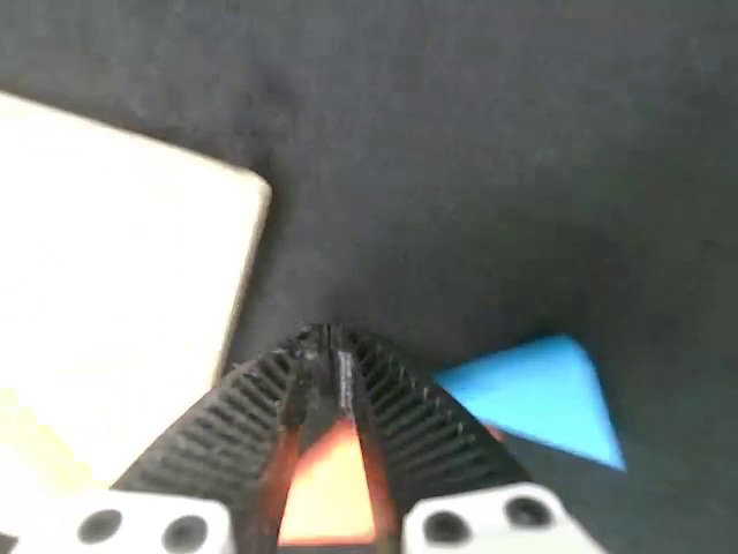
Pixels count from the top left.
Between the light blue triangle at <536, 394> and the spot at pixel <491, 37>, what's closest to the camera? Answer in JSON.
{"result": "spot at pixel <491, 37>"}
how far apart the light blue triangle at <536, 394> and the spot at pixel <75, 534>
[cm] Answer in JSON.
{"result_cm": 9.3}
Which of these is closer to the viewer: the spot at pixel <631, 358> or the spot at pixel <75, 534>? Answer in JSON.
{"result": "spot at pixel <75, 534>"}
Which is closer to the camera if you compare the spot at pixel <669, 401> and the spot at pixel <722, 134>? Answer in JSON.
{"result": "spot at pixel <722, 134>"}
Find the depth of the spot at pixel <400, 210>. [cm] Answer in JSON.
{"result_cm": 11.2}
